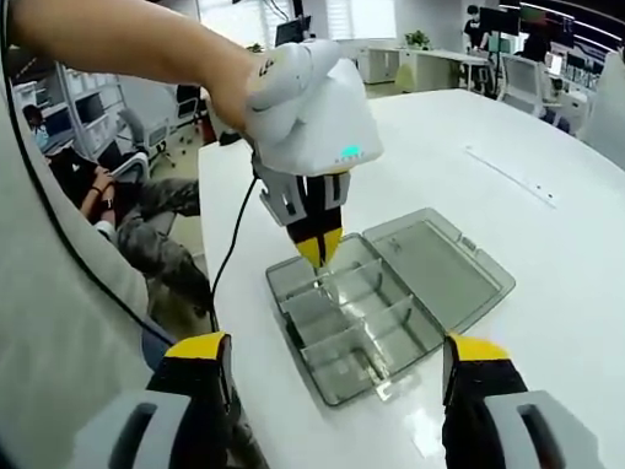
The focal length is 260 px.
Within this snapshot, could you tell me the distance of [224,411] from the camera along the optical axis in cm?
7.5

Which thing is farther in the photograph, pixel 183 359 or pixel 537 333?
pixel 537 333

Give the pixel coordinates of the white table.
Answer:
(578, 231)

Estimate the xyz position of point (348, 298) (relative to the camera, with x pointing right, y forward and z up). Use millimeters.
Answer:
(40, 289, -74)

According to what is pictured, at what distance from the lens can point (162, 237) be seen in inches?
30.57

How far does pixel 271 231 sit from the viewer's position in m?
0.397

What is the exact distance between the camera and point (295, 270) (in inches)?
11.54

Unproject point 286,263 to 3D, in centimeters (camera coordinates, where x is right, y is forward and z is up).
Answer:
(-2.9, 28.6, -3.2)

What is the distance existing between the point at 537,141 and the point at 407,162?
0.492 metres

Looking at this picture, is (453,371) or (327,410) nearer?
(453,371)

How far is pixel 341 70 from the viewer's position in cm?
11.8

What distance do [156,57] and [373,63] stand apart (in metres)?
4.808

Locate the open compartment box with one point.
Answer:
(388, 305)

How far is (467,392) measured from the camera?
6.2cm

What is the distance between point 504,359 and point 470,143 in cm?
62.7

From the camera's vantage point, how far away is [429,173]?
451 millimetres

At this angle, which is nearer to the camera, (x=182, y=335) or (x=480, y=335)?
(x=480, y=335)

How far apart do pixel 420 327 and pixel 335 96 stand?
21.8 centimetres

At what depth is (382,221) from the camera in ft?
1.232
